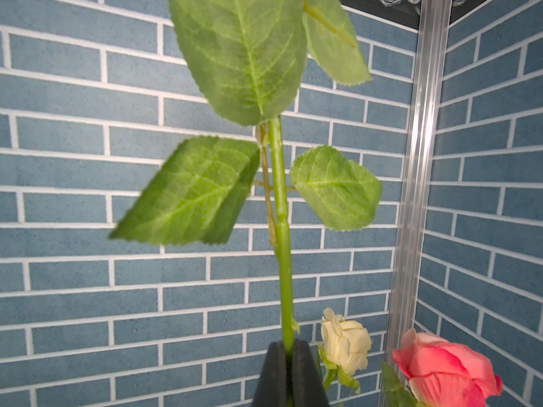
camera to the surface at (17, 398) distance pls 0.333m.
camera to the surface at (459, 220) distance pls 0.377m.
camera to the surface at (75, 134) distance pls 0.318m.
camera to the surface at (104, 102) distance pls 0.321m.
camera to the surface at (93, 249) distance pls 0.337m.
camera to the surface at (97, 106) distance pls 0.320m.
